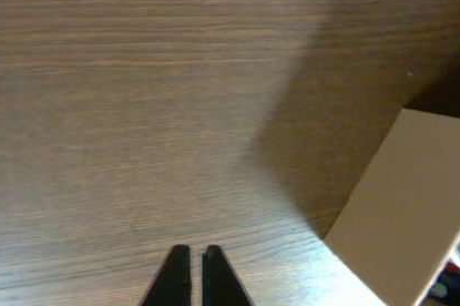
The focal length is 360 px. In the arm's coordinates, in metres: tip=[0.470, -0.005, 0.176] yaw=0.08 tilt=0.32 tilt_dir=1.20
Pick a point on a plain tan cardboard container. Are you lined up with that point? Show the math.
Plain tan cardboard container: at (436, 171)
Going straight down, the gripper lands at: (165, 137)
Error right in the picture ~ 0.180 m
Error up in the picture ~ -0.015 m
Picture right, in the arm's axes = (cos(yaw), sin(yaw)) = (cos(0.08), sin(0.08)) = (0.997, 0.080)
Picture up, in the arm's axes = (-sin(yaw), cos(yaw)) = (-0.080, 0.997)
Move = error right * picture right + error up * picture up = 0.180 * (0.997, 0.080) + (-0.015) * (-0.080, 0.997) = (0.181, -0.001) m
New position = tip + move = (0.470, -0.005) + (0.181, -0.001) = (0.651, -0.006) m
Distance to move = sqrt(0.181**2 + (-0.001)**2) = 0.181 m
Lined up (within 0.02 m)? 0.181 >= 0.02, so no
